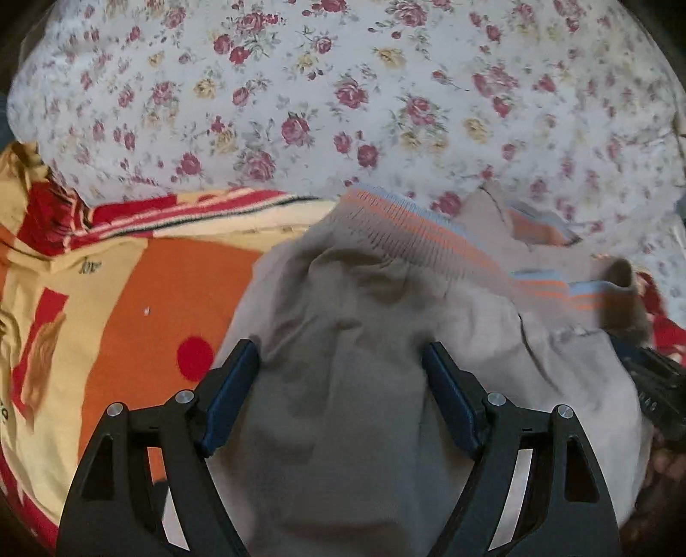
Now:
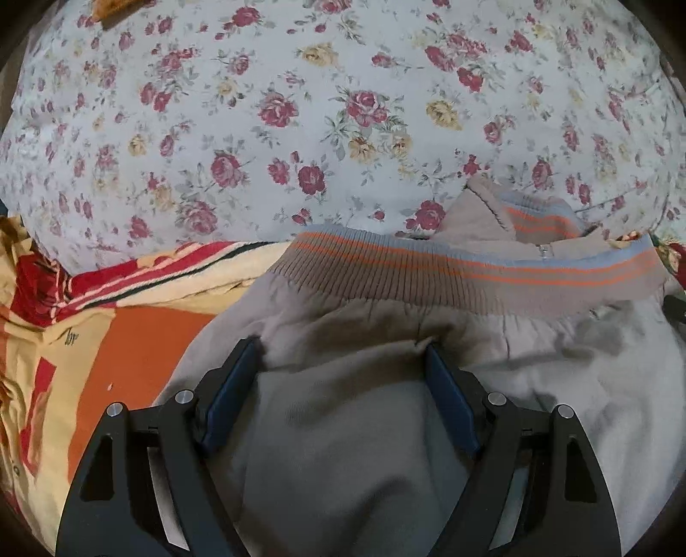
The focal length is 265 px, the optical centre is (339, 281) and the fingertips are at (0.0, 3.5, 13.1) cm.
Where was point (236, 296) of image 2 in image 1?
[284, 238]
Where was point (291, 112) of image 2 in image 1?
[362, 98]
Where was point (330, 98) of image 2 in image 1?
[395, 96]
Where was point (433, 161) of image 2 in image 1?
[460, 163]
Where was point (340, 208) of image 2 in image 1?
[384, 183]
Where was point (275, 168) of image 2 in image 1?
[339, 139]
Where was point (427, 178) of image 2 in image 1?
[453, 174]
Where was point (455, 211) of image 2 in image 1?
[469, 203]
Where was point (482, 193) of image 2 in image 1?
[493, 194]
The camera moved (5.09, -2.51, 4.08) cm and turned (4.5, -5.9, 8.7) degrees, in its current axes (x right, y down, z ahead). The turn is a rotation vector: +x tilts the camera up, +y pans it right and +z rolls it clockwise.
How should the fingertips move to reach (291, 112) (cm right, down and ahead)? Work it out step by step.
Match in image 1: (362, 98)
Lens distortion: too large to triangulate
Estimated depth: about 16.0 cm
Right of the camera: about -3.4 cm
Down from the camera: about -12.1 cm
From the fingertips = (right, down, depth) - fingertips = (-3.4, -12.1, 16.0) - (0.0, 3.5, 13.1) = (-3.4, -15.6, 2.9) cm
Would closing now pinch that exact spot? no
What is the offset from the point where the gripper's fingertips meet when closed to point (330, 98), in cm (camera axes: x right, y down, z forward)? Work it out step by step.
Match in image 1: (395, 96)
Lens distortion: too large to triangulate
Estimated depth: about 15.6 cm
Right of the camera: about -0.7 cm
Down from the camera: about -13.0 cm
From the fingertips = (right, down, depth) - fingertips = (-0.7, -13.0, 15.6) - (0.0, 3.5, 13.1) = (-0.7, -16.5, 2.5) cm
Would closing now pinch that exact spot? no
